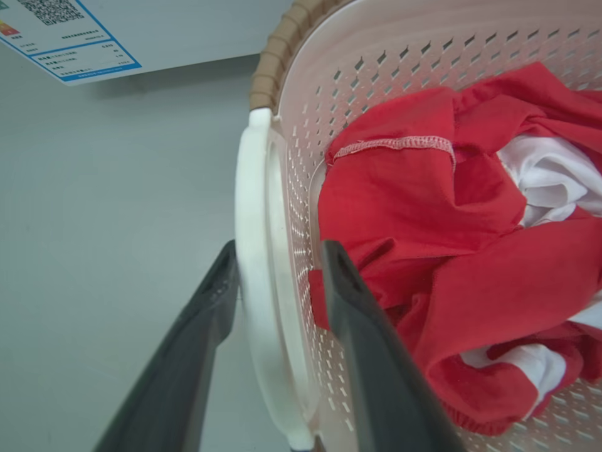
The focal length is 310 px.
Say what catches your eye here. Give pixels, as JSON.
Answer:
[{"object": "white appliance", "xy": [192, 27]}, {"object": "blue-edged sticker", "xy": [43, 34]}]

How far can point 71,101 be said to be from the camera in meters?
0.270

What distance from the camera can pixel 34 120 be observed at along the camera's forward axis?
0.273 m

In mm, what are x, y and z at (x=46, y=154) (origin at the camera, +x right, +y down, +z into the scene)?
(-239, -68, 269)

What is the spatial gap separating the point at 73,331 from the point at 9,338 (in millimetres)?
66

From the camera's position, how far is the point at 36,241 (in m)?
0.260

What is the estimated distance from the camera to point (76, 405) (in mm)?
231

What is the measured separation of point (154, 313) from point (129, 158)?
5.38 inches

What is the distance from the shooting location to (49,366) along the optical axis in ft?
0.786

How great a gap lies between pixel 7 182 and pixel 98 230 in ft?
0.367

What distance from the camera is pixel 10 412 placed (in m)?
0.232

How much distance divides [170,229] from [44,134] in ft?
0.535

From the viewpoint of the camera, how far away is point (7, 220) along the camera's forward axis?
0.263 m

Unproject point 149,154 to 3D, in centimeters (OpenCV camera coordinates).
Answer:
(-12.9, -6.1, 25.5)

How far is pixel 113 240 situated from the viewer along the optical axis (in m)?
0.257
